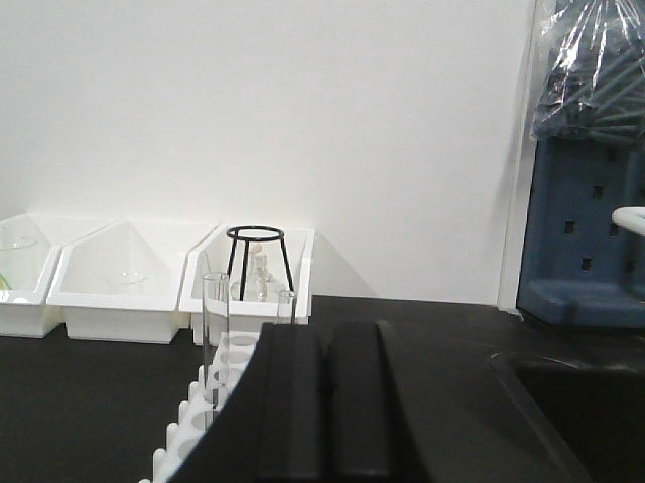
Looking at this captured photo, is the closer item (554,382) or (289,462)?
(289,462)

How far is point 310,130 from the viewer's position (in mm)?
789

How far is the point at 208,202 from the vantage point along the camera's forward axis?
816 millimetres

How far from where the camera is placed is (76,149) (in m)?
0.802

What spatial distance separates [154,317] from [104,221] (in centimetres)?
27.3

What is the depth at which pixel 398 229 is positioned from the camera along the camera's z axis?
82.1cm

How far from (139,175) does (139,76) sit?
0.153 m

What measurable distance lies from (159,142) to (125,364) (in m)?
0.367

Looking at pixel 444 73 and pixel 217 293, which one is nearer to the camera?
pixel 217 293

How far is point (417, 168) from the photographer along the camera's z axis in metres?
0.800

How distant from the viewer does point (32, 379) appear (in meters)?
0.536

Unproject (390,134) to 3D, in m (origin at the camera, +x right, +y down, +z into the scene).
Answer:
(0.108, -0.146, 0.789)

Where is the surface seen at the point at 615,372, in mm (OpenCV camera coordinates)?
(366, 183, 630)

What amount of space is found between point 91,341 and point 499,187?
0.634 m

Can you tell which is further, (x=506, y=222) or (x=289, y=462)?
(x=506, y=222)

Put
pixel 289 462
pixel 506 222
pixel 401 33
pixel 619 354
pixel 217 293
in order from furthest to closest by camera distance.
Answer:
pixel 506 222, pixel 401 33, pixel 619 354, pixel 217 293, pixel 289 462

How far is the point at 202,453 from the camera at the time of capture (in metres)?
0.071

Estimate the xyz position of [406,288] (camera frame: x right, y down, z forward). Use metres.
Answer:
(0.142, 0.105, 0.840)

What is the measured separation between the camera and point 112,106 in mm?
787

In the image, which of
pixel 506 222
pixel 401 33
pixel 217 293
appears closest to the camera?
pixel 217 293

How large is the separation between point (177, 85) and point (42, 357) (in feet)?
1.416

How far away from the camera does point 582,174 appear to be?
0.771m

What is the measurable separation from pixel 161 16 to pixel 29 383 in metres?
0.538
